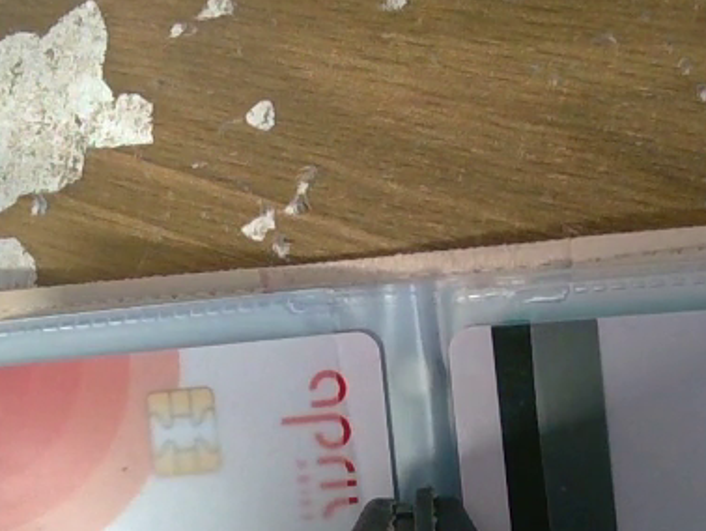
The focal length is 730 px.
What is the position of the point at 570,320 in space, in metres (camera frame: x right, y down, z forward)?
(0.025, 0.006, 0.083)

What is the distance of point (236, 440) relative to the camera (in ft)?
0.318

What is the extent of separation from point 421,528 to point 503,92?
56 mm

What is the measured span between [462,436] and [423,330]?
0.047ft

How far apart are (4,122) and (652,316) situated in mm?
105

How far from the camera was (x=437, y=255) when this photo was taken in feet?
0.321

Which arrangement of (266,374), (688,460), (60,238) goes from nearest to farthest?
1. (688,460)
2. (266,374)
3. (60,238)

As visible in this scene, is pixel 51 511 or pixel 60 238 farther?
pixel 60 238

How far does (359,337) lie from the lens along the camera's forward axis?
9.5 cm

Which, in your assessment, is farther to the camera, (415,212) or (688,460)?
(415,212)

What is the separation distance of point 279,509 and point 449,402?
2.7 centimetres

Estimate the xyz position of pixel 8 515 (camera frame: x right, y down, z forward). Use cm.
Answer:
(-4.5, 3.3, 9.8)

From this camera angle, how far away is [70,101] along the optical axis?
4.73 inches

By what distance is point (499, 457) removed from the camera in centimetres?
8.5

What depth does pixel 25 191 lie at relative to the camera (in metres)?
0.123

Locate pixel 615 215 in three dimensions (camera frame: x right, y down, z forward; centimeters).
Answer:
(3.3, -0.6, 9.0)

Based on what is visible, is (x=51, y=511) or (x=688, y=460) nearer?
(x=688, y=460)

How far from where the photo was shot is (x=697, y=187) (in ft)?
0.283

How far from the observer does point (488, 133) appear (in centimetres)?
9.6

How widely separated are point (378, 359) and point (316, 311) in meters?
0.011

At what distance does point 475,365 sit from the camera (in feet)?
0.285

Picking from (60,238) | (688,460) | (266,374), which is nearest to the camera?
(688,460)

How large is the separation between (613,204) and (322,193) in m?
0.040
